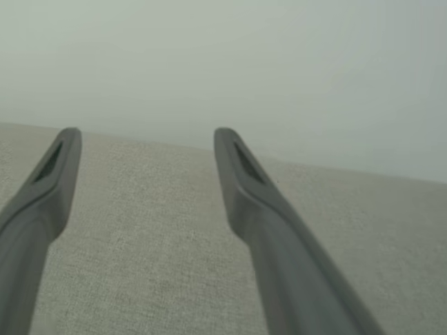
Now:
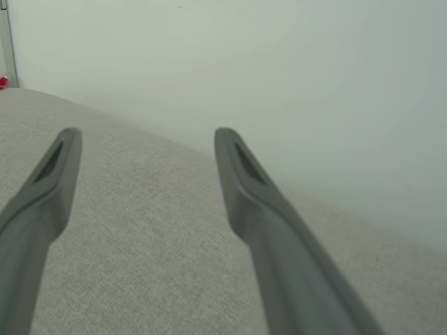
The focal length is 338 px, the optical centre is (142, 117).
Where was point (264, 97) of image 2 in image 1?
[96, 70]
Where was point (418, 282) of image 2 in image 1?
[198, 171]
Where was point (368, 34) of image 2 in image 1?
[155, 4]
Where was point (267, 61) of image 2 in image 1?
[90, 39]
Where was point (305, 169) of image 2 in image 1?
[142, 124]
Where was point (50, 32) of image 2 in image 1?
out of view
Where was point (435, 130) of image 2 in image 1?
[218, 68]
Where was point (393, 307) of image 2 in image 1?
[176, 190]
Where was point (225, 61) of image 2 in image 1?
[57, 45]
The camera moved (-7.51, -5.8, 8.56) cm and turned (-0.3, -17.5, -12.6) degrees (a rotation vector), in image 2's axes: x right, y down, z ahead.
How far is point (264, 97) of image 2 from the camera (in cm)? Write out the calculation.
In image 1: (96, 70)
Lens distortion: small
With the camera's turn undone = (96, 70) rotated by (0.3, 17.5, 12.6) degrees = (211, 70)
Parallax in x = 211 − 264 = -53 px
Pixels from centre = 211 − 142 = 69 px
Depth = (focal length × move right − pixels from centre × move ahead) ÷ parallax = (338 × (-7.51) − 69 × 8.56) ÷ (-53) = (-2538.38 − 590.64) ÷ (-53) = -3129.02 ÷ (-53) = 59.0 cm
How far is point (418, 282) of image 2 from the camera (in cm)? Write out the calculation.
In image 1: (198, 171)
Lens distortion: too large to triangulate
Estimated depth ≈ 29.3 cm
